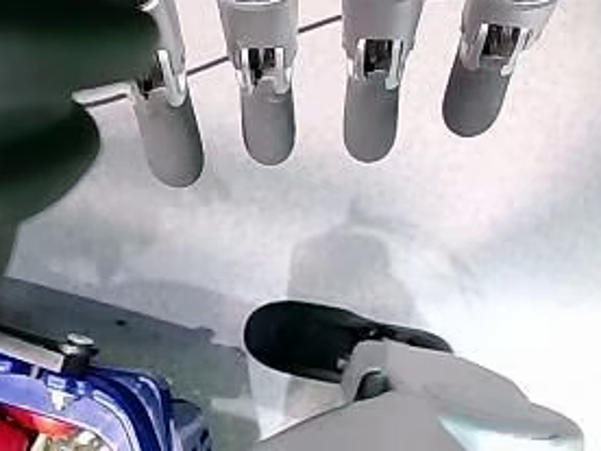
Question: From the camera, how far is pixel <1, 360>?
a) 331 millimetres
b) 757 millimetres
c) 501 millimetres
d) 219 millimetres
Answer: a)

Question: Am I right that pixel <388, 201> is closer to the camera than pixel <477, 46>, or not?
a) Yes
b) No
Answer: b)

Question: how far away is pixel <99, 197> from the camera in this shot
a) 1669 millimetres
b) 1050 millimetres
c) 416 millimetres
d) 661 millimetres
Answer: d)

